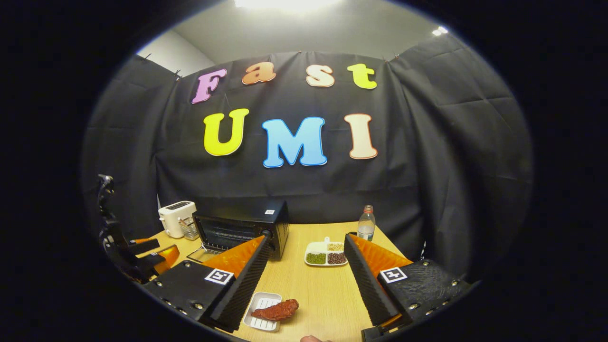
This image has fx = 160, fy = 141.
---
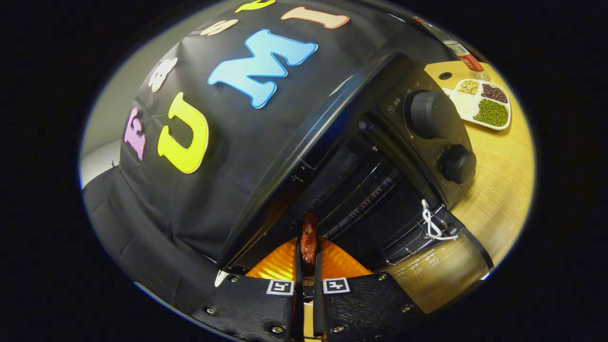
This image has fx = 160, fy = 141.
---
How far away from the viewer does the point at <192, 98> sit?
The camera is 36.9 cm from the point at <192, 98>.
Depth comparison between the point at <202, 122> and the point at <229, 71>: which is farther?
I think the point at <202, 122>.
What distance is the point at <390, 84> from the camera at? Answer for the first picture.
Approximately 72.0 cm.
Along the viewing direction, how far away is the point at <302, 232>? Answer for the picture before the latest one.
I'd estimate 65.2 cm.
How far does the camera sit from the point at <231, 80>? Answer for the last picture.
35.4 cm.
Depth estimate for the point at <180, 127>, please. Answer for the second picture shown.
It's roughly 40.8 cm from the lens.
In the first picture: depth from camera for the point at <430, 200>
Roughly 59.1 cm from the viewpoint.
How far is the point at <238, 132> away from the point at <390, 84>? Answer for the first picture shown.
Close to 102.0 cm.
